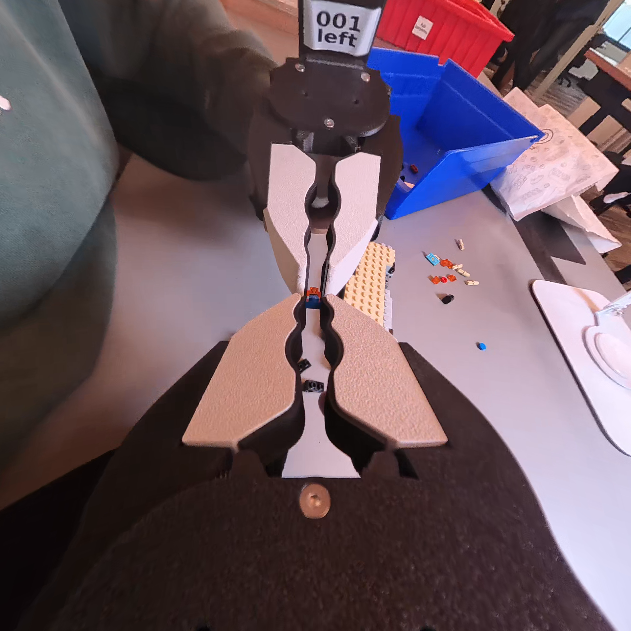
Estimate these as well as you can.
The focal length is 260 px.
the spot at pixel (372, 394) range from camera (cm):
8
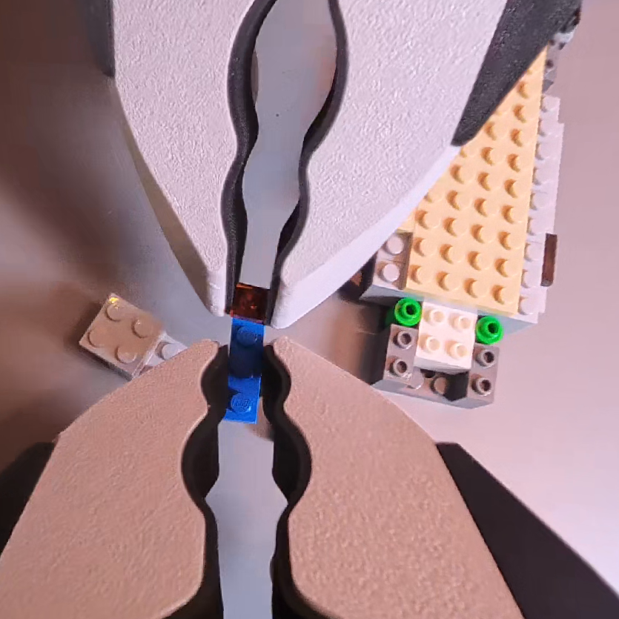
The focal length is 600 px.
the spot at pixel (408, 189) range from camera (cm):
12
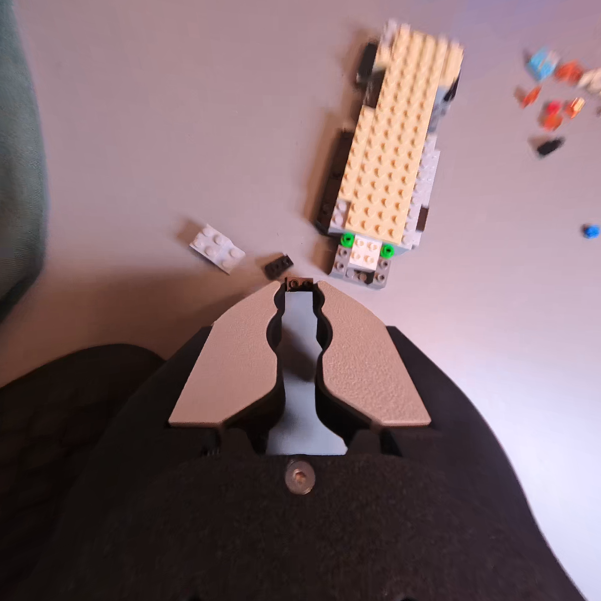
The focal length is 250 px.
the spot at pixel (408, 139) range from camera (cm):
14
